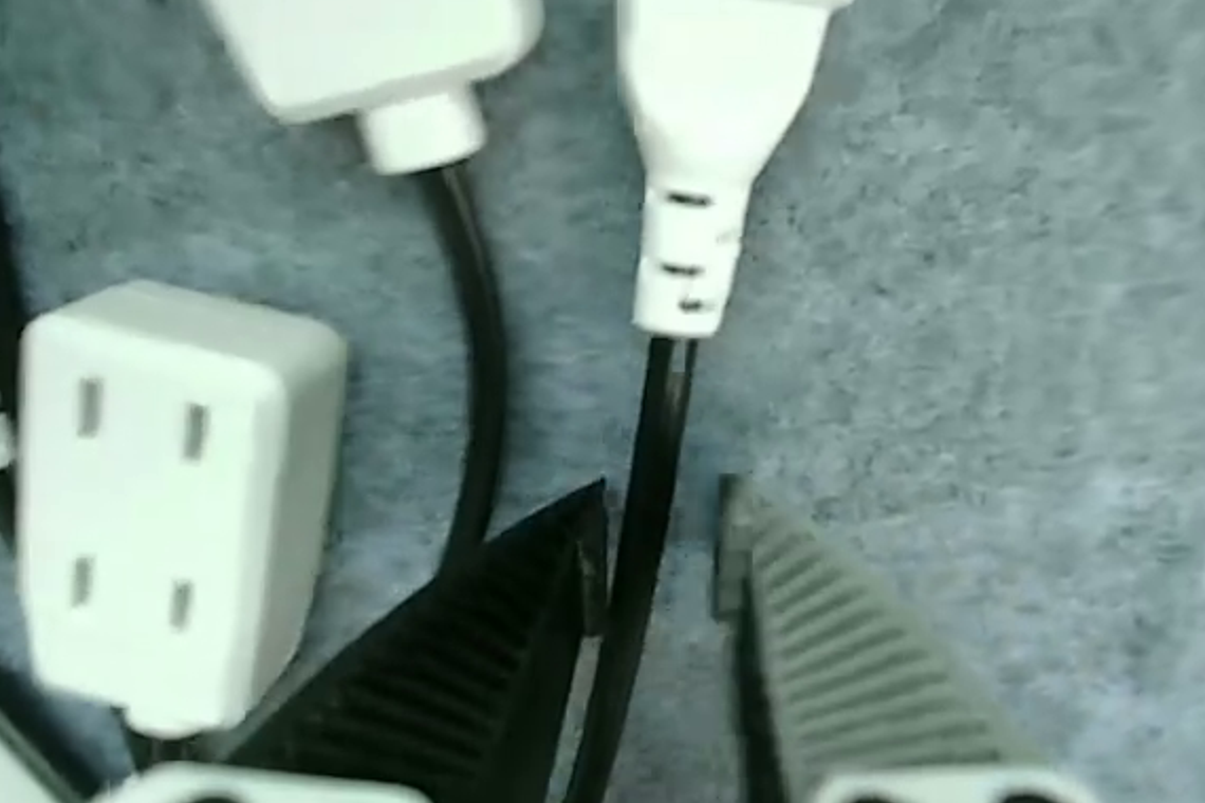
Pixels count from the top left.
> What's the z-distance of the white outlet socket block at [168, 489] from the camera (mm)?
The white outlet socket block at [168, 489] sits about 104 mm away.
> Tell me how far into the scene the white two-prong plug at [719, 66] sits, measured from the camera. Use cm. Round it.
Looks like 9 cm.
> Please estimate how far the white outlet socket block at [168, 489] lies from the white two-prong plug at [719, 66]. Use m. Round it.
The distance is about 0.07 m.
